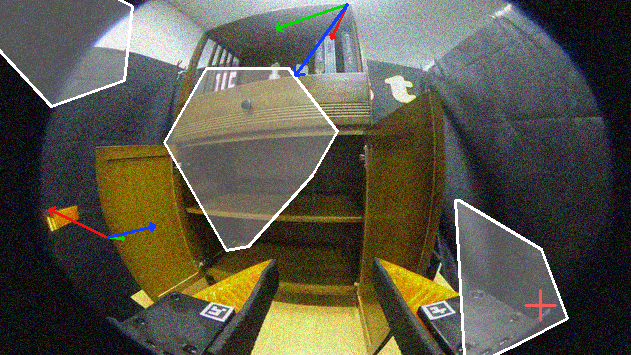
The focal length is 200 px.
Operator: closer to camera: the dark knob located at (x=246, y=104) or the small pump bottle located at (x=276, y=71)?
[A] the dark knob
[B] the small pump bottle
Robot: A
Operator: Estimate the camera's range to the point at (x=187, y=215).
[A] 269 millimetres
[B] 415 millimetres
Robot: A
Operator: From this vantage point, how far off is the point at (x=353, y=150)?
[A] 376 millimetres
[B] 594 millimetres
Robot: A
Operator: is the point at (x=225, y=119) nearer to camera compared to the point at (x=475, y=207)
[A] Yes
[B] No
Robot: A
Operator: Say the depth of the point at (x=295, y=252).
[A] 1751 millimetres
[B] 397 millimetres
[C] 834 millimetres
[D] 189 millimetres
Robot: B
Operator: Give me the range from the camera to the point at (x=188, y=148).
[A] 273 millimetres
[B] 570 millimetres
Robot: A
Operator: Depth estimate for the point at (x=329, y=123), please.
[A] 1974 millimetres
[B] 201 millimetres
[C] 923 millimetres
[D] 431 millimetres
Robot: B
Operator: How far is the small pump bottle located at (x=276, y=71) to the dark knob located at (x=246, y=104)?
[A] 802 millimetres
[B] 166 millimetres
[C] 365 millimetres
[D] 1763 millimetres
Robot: B
